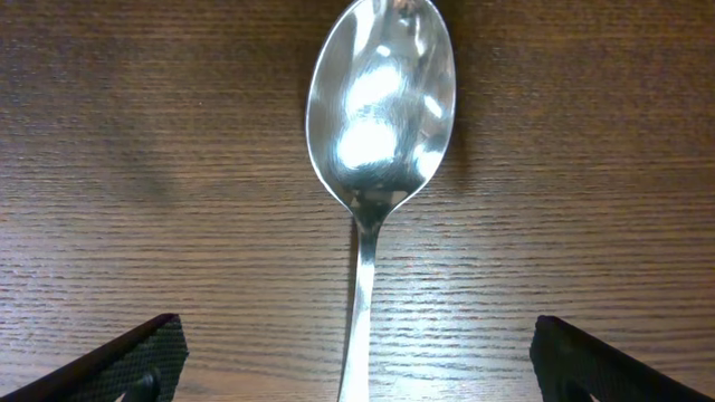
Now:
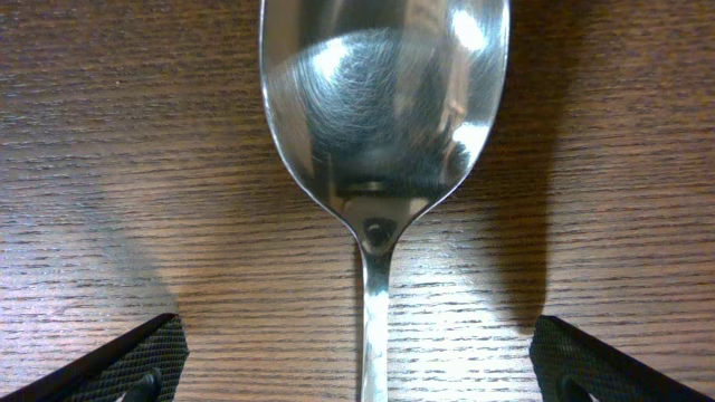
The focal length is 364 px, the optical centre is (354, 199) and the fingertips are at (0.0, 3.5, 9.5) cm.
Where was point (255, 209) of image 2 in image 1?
[283, 196]
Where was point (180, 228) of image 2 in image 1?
[226, 207]
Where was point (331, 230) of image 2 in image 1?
[336, 214]
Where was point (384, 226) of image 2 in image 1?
[375, 209]
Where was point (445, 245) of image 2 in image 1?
[415, 228]
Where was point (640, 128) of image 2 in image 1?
[542, 154]
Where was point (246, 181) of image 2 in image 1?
[280, 175]
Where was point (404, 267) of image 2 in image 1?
[387, 243]
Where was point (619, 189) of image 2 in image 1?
[531, 194]
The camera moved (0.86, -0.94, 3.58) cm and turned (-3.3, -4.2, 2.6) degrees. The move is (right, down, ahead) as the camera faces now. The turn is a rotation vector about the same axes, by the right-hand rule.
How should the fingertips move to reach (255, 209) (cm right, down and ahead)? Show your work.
Match in image 1: (283, 196)
Lens distortion: small
Corrected for the turn = (283, 196) rotated by (3.3, 4.2, -2.6) degrees = (310, 178)
Shift in x = 310 − 255 = 55 px
Pixels from centre = 310 − 354 = -44 px
Depth = (focal length × move right − pixels from centre × move ahead) ÷ shift = (364 × 0.86 − (-44) × 3.58) ÷ 55 = (313.04 − (-157.52)) ÷ 55 = 470.56 ÷ 55 = 8.6 cm
Right of the camera = (x − centre x) × depth ÷ focal length = (255 − 354) × 8.6 ÷ 364 = -2.3 cm
Down from the camera = (y − centre y) × depth ÷ focal length = (209 − 199) × 8.6 ÷ 364 = 0.2 cm
Offset = (right, down, depth) − fingertips = (-2.3, 0.2, 8.6) − (0.0, 3.5, 9.5) = (-2.3, -3.3, -0.9) cm
If I closed now, would that point be between the fingertips? no
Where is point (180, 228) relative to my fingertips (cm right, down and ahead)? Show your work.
Match in image 1: (226, 207)
Lens distortion: small
Corrected for the turn = (226, 207) rotated by (3.3, 4.2, -2.6) degrees = (255, 191)
Shift in x = 255 − 180 = 75 px
Pixels from centre = 255 − 354 = -99 px
Depth = (focal length × move right − pixels from centre × move ahead) ÷ shift = (364 × 0.86 − (-99) × 3.58) ÷ 75 = (313.04 − (-354.42)) ÷ 75 = 667.46 ÷ 75 = 8.9 cm
Right of the camera = (x − centre x) × depth ÷ focal length = (180 − 354) × 8.9 ÷ 364 = -4.3 cm
Down from the camera = (y − centre y) × depth ÷ focal length = (228 − 199) × 8.9 ÷ 364 = 0.7 cm
Offset = (right, down, depth) − fingertips = (-4.3, 0.7, 8.9) − (0.0, 3.5, 9.5) = (-4.3, -2.8, -0.6) cm
If I closed now, would that point be between the fingertips? no
